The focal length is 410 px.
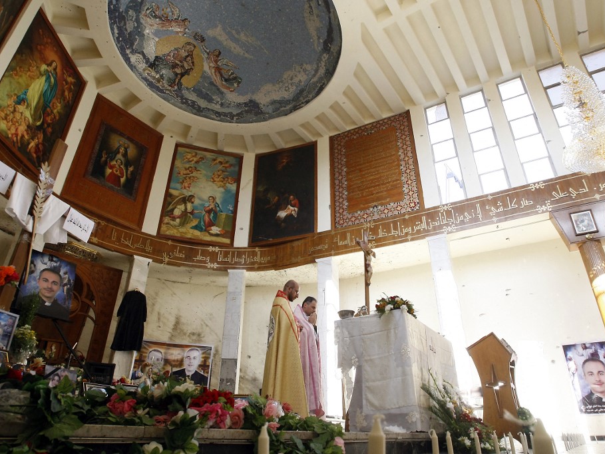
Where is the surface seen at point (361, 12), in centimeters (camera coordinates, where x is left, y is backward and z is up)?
(-123, -872, 452)

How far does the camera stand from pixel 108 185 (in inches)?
376

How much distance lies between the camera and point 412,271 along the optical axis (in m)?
10.1

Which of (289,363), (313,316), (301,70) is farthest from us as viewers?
(301,70)

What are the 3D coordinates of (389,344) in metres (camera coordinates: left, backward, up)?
(-0.93, -4.46, -1.27)

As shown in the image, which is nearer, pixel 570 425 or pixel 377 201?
pixel 570 425

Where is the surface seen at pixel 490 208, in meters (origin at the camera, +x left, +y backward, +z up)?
(-3.76, -8.21, 0.37)

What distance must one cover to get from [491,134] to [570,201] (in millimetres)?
2477

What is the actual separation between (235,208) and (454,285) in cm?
595

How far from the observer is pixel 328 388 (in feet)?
26.7

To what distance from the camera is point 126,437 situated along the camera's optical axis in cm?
196

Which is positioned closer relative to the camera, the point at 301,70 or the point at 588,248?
the point at 588,248

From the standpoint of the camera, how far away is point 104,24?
8815 millimetres

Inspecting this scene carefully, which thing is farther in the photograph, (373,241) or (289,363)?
(373,241)

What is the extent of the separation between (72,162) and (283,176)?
5004mm

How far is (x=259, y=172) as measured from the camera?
11.7 m

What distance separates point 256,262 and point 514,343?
19.5 ft

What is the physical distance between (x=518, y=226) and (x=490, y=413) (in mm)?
4534

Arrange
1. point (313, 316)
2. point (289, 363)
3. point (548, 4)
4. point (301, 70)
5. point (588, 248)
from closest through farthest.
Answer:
point (289, 363) → point (313, 316) → point (588, 248) → point (548, 4) → point (301, 70)

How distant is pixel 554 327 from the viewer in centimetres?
794

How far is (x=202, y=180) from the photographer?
11277mm

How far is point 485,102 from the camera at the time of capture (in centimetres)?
973

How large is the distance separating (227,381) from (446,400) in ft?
18.9
